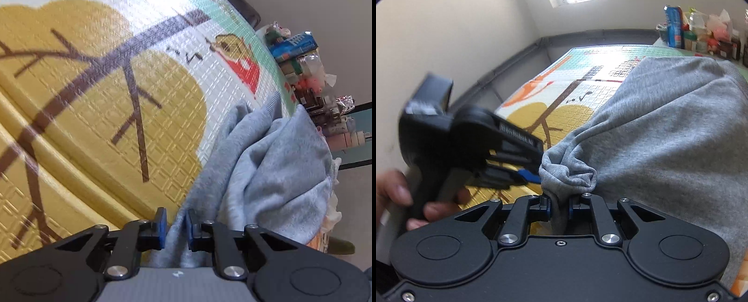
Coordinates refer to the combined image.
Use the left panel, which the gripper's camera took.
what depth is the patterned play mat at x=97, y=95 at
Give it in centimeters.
15.9
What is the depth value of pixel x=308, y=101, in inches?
24.1
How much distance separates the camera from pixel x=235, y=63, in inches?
13.8
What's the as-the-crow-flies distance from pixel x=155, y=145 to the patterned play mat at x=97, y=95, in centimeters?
7.1
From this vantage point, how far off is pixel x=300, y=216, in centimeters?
19.2
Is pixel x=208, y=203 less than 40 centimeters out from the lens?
yes
